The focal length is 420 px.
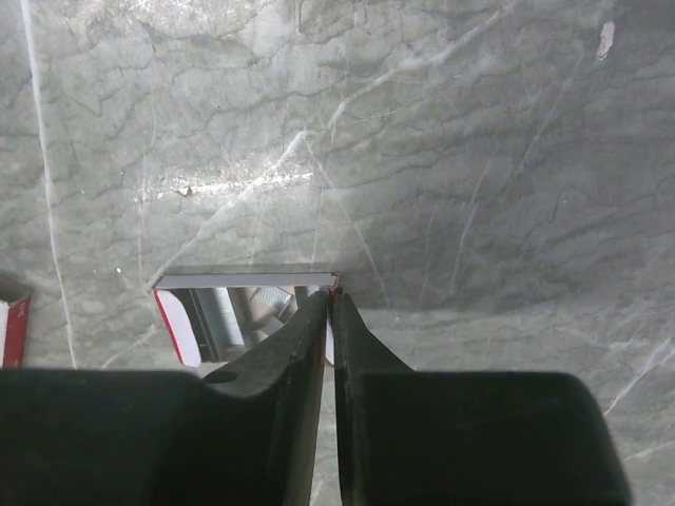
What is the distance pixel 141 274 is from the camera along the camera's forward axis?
15.9 centimetres

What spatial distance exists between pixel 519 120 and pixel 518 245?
0.041 m

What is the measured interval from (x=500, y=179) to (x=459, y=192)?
0.041ft

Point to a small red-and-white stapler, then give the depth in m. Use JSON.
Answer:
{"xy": [244, 280], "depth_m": 0.152}

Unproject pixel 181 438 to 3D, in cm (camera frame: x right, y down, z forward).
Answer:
(-1.6, 1.8, 4.0)

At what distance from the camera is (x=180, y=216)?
0.144 metres

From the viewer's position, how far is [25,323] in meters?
0.179

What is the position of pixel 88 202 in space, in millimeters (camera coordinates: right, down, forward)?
(-91, -17, 146)

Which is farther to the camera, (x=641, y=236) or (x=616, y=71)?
(x=641, y=236)

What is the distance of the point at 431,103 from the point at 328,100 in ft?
0.097

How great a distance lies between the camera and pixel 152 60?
11.9cm

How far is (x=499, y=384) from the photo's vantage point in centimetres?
3.3

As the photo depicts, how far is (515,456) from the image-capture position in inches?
1.17

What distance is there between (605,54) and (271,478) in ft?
0.411

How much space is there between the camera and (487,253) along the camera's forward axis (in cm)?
13.9

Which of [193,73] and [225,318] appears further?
[225,318]

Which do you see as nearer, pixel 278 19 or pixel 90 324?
pixel 278 19

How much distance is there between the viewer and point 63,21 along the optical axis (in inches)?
4.58
